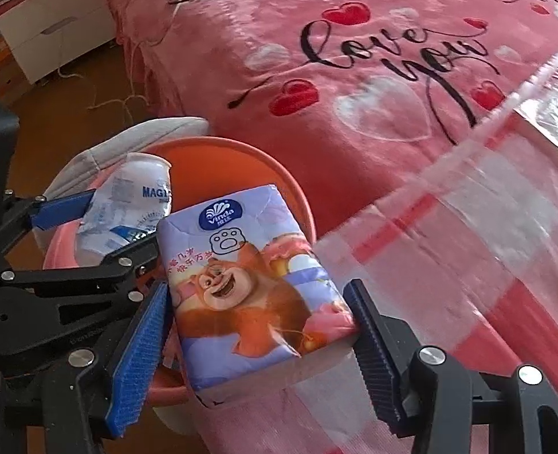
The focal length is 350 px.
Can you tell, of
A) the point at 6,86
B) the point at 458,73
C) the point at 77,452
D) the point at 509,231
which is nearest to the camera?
the point at 77,452

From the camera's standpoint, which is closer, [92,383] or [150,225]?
[92,383]

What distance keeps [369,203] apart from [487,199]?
0.124m

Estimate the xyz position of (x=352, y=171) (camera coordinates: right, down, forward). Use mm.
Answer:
(63, -46, 292)

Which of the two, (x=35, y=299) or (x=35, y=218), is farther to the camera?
(x=35, y=218)

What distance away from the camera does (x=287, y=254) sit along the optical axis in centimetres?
11.4

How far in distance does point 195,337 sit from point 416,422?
0.215 feet

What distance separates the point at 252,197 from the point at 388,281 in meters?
0.070

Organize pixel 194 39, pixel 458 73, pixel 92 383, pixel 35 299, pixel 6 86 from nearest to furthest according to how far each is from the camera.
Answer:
pixel 92 383 → pixel 35 299 → pixel 458 73 → pixel 194 39 → pixel 6 86

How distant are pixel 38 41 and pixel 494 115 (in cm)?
170.6

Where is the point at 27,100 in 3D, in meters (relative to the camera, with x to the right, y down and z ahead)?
(-1.190, -0.578, 1.284)

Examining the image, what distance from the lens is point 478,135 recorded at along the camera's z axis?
0.188 meters

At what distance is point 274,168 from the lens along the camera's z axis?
0.887 ft

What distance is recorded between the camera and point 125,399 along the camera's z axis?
0.068 meters

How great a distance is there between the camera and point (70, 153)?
40.90 inches

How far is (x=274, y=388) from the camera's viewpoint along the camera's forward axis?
105mm

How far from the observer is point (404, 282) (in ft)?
0.488

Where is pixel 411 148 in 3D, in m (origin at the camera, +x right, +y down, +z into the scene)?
(0.122, -0.070, 0.301)

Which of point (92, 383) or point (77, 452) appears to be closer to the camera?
point (77, 452)

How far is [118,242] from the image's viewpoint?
0.638 ft

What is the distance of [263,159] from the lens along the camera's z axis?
10.84 inches

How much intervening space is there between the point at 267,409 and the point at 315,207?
202 millimetres

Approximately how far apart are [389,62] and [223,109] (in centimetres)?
21.3
